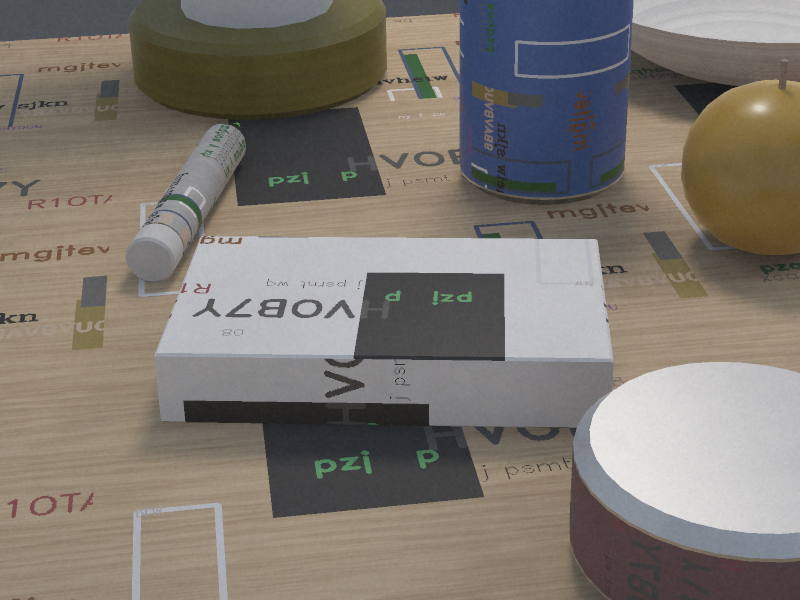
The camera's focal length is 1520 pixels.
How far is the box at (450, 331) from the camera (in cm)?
45.4
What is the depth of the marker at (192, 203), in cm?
56.2
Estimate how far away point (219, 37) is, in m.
0.666
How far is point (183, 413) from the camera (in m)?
0.454
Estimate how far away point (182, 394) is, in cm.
45.1
